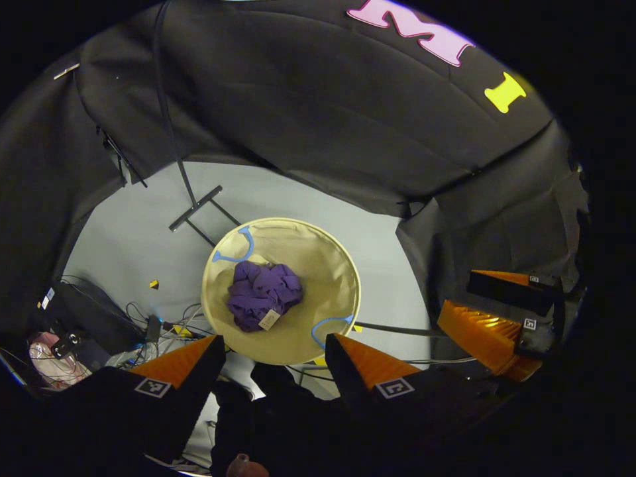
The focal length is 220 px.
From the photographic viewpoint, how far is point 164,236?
762 mm

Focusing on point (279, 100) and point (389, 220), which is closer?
point (279, 100)

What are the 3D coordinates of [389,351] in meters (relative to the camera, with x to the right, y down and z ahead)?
(0.405, 0.646, 0.912)

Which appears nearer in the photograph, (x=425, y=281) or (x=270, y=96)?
(x=270, y=96)

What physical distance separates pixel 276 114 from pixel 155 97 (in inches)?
19.94

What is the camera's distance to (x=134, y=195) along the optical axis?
0.771 m

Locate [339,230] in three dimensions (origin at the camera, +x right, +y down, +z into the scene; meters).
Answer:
(0.115, -0.045, 1.116)

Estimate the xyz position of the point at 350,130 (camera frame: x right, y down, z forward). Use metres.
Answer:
(0.150, -0.478, 0.732)

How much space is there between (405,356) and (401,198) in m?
1.035

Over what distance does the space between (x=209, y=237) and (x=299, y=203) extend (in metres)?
0.498

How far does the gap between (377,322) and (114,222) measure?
141.8 centimetres

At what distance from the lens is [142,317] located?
577 mm

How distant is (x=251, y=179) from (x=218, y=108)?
0.492m

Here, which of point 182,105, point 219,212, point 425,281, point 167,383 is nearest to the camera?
point 167,383

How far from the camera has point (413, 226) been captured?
1.295m

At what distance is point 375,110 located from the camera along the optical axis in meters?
0.614

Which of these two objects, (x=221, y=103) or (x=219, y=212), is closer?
(x=221, y=103)

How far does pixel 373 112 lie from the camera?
24.76 inches

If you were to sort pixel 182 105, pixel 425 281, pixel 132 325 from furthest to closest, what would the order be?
1. pixel 425 281
2. pixel 182 105
3. pixel 132 325

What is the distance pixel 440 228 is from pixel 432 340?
2.526 feet

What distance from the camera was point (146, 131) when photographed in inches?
23.10

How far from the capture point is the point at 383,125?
0.685m

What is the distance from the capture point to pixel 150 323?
532mm
